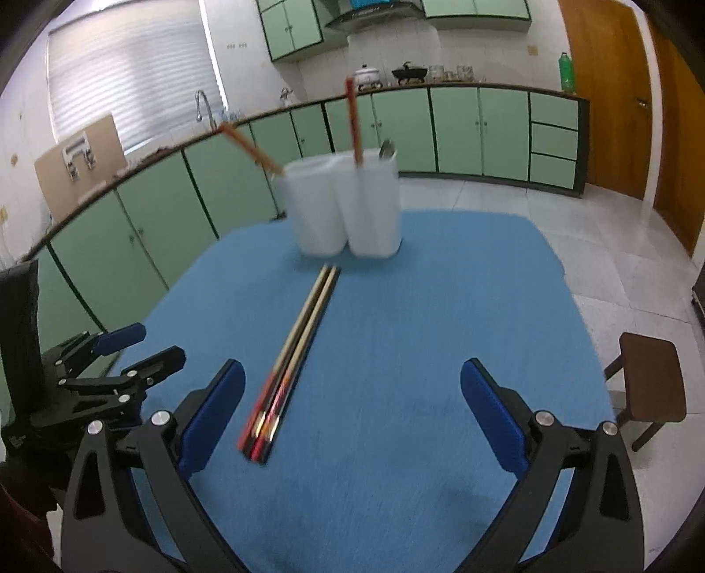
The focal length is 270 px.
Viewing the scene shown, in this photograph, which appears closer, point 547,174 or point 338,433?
point 338,433

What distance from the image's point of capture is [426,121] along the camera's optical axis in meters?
1.668

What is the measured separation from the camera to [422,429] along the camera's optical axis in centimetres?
17.1

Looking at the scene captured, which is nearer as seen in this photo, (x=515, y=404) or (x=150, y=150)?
(x=515, y=404)

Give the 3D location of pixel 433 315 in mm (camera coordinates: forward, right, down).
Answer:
(251, 77, 26)

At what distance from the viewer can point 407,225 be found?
1.286 feet

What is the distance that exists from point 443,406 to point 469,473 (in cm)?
5.7

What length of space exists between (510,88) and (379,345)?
1952mm

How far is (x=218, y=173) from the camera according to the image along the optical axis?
1.321 meters

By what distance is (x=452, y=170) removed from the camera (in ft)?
6.031

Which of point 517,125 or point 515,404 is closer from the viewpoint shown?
point 515,404

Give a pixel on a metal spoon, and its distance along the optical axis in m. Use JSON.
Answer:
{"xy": [387, 148], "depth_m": 0.288}

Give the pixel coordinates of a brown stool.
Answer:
[652, 379]

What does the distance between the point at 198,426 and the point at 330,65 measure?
303.3 cm

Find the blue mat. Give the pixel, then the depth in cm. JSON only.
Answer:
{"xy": [419, 331], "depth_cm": 24.1}

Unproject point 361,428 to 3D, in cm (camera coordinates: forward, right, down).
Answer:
(18.0, 0.6, 10.3)

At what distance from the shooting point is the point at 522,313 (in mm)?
228

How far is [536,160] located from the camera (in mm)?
1418

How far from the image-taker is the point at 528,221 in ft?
1.164

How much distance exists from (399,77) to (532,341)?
2292 millimetres

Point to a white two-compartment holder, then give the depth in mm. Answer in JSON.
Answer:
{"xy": [348, 207], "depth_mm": 305}
